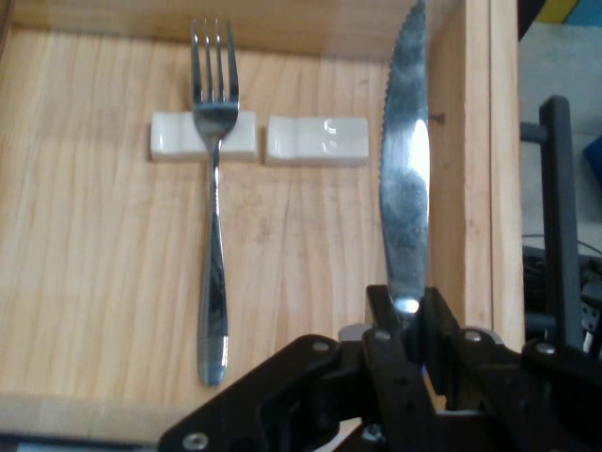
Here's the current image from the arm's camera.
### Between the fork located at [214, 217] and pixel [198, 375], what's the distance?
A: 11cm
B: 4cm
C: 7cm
A

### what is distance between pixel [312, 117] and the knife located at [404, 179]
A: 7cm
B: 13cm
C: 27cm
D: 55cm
C

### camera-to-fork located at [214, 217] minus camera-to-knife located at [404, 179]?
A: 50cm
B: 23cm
B

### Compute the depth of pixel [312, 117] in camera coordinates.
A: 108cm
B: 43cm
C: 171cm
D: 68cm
B

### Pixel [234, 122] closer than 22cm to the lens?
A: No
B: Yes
A

